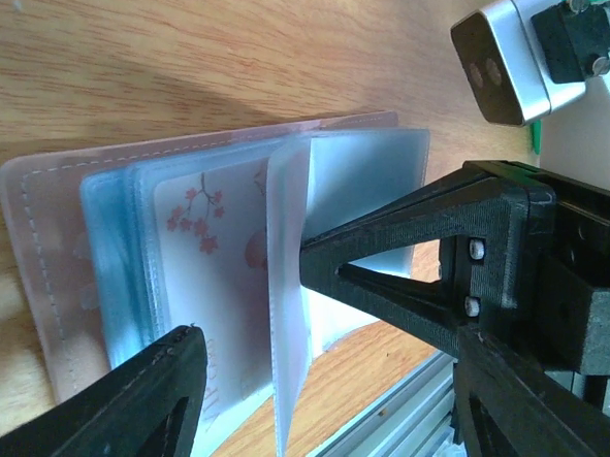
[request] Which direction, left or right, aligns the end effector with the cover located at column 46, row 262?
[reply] left
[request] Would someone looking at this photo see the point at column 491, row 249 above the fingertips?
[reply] yes
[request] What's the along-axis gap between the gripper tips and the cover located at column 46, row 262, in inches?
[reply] 0.2
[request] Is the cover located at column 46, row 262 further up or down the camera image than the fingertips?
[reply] up
